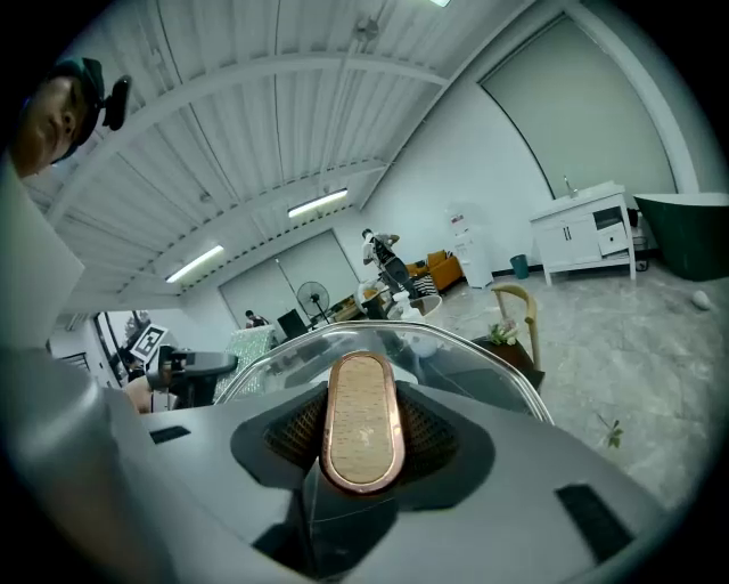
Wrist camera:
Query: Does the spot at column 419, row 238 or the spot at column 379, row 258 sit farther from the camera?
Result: I think the spot at column 419, row 238.
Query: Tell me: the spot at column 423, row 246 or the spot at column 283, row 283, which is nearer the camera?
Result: The spot at column 423, row 246 is closer to the camera.
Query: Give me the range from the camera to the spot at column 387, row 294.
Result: That's 4.14 metres.
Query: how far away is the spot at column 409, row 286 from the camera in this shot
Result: It's about 2.99 metres away.
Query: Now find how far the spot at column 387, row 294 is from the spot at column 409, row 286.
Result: Just about 1.18 metres.
